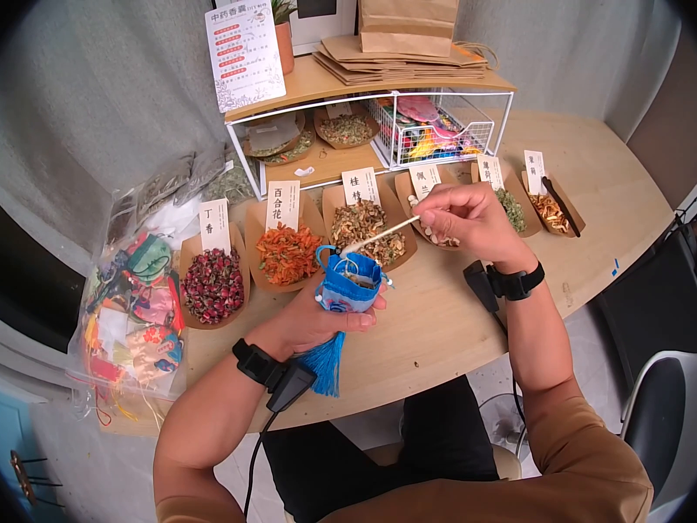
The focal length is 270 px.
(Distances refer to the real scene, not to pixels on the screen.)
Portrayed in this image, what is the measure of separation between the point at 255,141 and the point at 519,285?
49.0 cm

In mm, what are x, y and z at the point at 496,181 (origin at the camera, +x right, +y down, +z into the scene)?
(291, -157, 453)

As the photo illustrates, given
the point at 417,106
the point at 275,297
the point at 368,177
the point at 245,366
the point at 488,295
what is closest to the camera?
the point at 245,366

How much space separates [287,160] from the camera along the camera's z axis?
46.3cm

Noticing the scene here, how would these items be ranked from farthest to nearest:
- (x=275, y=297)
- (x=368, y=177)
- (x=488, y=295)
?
(x=368, y=177) > (x=275, y=297) > (x=488, y=295)

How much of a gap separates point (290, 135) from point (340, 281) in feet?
0.980

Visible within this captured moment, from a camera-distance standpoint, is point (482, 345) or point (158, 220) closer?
point (482, 345)

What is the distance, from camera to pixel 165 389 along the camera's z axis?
295 millimetres

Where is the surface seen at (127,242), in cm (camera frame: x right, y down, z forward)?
(-47.2, -4.1, 42.7)

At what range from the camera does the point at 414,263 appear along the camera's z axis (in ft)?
1.283

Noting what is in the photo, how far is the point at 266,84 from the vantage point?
30.3cm

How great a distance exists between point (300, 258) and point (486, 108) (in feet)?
2.125

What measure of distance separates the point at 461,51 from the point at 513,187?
0.942 feet

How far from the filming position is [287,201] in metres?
0.428

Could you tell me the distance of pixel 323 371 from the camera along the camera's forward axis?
323 millimetres

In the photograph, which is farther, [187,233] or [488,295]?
[187,233]

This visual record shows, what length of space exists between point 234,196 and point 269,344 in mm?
300

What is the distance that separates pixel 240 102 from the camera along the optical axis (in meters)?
0.308

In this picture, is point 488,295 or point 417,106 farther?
point 417,106

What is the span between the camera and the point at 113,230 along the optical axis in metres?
0.403

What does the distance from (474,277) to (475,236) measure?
88 mm

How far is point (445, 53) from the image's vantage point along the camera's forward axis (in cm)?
32.8

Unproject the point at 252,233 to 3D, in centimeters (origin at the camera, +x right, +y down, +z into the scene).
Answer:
(-15.1, -4.3, 40.1)
